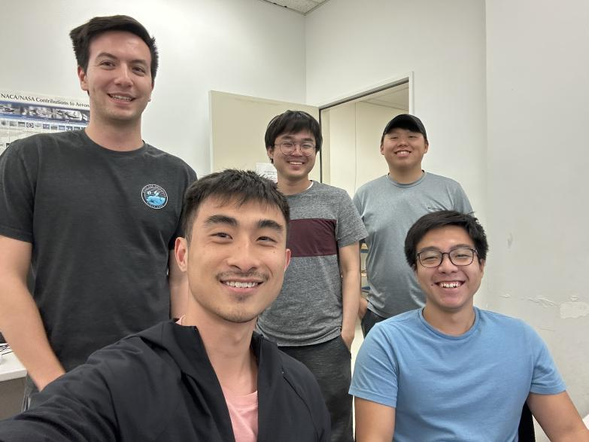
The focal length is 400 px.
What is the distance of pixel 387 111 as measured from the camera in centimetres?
555

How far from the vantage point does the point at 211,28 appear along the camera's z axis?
3600mm

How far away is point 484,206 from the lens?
2676mm

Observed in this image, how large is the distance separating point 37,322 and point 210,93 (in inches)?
111

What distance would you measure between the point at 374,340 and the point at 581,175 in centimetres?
151

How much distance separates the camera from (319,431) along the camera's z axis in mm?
878

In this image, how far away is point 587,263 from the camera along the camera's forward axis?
1.96 metres

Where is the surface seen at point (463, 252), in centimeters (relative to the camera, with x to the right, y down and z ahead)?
(54, 10, 128)

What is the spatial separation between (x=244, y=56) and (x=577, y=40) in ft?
8.84

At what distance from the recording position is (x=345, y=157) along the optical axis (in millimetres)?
4996

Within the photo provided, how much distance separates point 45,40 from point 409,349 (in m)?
3.24

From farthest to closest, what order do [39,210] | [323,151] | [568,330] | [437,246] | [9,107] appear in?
[323,151]
[9,107]
[568,330]
[437,246]
[39,210]

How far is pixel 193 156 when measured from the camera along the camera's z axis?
3523 mm

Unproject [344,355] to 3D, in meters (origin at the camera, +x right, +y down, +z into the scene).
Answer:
(0.21, 0.58, 1.71)

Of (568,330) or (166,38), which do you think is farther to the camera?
(166,38)

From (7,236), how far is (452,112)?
2.76 meters

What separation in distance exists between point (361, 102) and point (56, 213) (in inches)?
181

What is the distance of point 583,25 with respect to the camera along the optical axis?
196cm

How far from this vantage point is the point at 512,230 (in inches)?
87.9

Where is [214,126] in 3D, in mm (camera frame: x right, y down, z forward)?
(-701, -826, 3463)

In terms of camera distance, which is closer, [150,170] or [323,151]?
[150,170]

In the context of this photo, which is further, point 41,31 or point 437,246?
point 41,31

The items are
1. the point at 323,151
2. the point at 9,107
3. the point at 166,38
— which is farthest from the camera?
the point at 323,151
